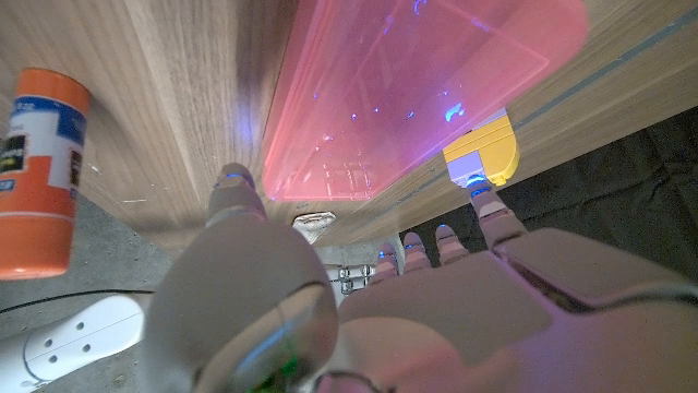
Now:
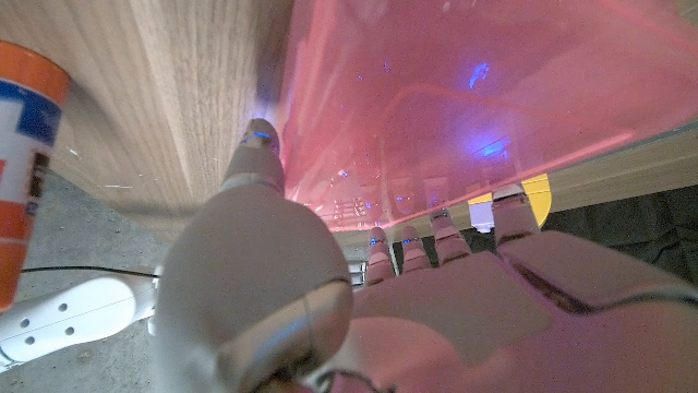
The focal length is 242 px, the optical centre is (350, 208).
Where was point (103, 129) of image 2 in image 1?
[117, 140]
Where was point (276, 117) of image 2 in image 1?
[259, 102]
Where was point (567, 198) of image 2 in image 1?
[551, 151]
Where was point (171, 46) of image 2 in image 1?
[165, 50]
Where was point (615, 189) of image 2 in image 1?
[594, 133]
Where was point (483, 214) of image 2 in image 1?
[460, 168]
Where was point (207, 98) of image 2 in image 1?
[199, 95]
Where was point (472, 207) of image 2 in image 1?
[450, 165]
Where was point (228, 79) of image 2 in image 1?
[213, 73]
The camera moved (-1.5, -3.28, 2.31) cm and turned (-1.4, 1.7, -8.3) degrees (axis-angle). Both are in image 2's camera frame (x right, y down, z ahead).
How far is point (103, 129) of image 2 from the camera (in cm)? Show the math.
In image 1: (117, 140)
Lens distortion: small
With the camera's turn undone = (117, 140) rotated by (1.4, -1.7, 8.3) degrees = (114, 97)
Parallax in y = 97 - 129 = -32 px
Pixels from centre = 97 - 208 = -111 px
Depth = (focal length · move down - pixels from centre · move ahead) / parallax = (242 · (-3.28) - (-111) · 2.31) / (-32) = (-793.76 - (-256.41)) / (-32) = -537.35 / (-32) = 16.8 cm
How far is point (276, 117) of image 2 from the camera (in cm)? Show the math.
In image 1: (259, 102)
Lens distortion: small, but non-square pixels can throw off triangulation
Depth by eye ≈ 15.5 cm
